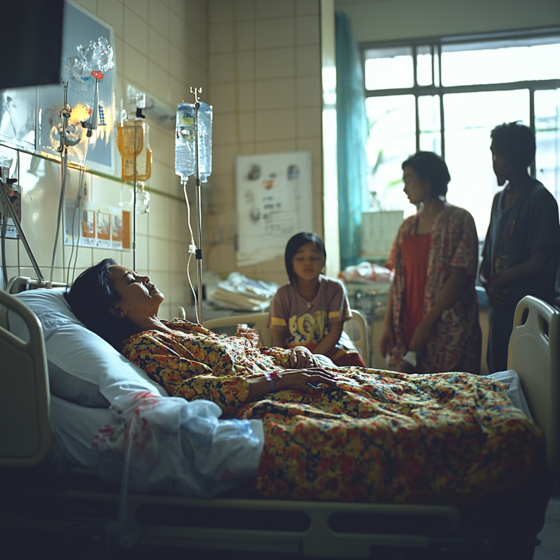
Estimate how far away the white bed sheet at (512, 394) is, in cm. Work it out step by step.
Opposite edges: (487, 375), (532, 419)
Real size ≈ 19.1 cm
Apparent size = √((532 − 487)² + (419 − 375)²) = 63 px
Focal length ≈ 570 px
Distance from the camera = focal length × real size / apparent size = 570 × 19.1 / 63 = 172.8 cm
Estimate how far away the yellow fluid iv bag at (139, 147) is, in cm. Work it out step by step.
Opposite edges: (130, 119), (139, 182)
Real size ≈ 30.5 cm
Apparent size = √((139 − 130)² + (182 − 119)²) = 64 px
Distance from the camera = focal length × real size / apparent size = 570 × 30.5 / 64 = 271.6 cm
